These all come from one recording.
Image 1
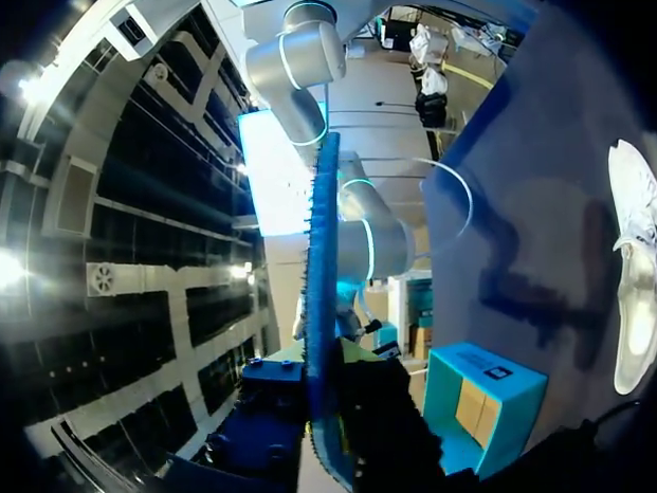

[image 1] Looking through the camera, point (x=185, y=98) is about 11.7 feet away.
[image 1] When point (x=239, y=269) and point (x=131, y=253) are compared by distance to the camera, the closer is point (x=131, y=253).
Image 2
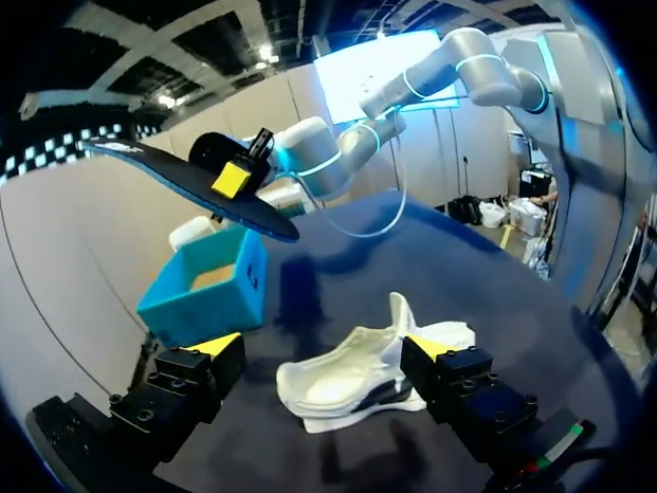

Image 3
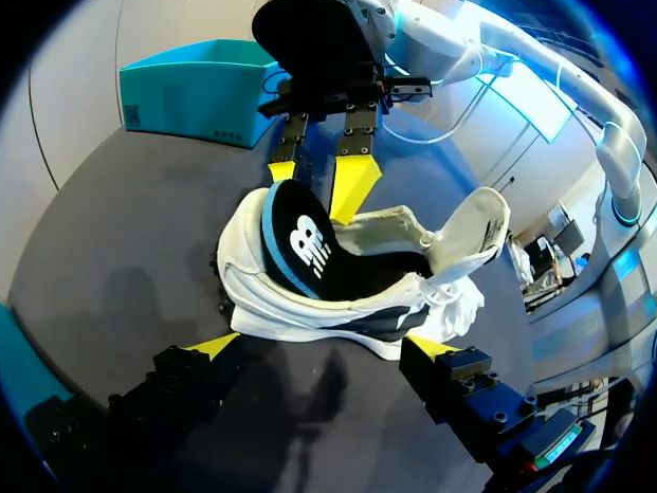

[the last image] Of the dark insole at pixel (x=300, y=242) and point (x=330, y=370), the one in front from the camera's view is the dark insole at pixel (x=300, y=242).
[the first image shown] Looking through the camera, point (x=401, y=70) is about 6.6 feet away.
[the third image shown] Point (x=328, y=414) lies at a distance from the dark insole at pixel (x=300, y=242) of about 0.5 feet.
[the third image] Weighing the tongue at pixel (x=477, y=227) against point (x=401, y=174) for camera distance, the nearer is the tongue at pixel (x=477, y=227).
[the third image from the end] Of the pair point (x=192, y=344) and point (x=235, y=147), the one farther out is point (x=235, y=147).
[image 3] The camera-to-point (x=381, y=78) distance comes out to 0.4 feet.
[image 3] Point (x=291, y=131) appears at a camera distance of 0.5 feet.
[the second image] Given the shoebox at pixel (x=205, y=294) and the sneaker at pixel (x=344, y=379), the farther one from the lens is the shoebox.
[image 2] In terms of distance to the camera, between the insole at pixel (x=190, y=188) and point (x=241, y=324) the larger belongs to point (x=241, y=324).
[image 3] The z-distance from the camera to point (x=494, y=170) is 5.8 feet.
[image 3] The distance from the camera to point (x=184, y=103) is 0.8 feet.
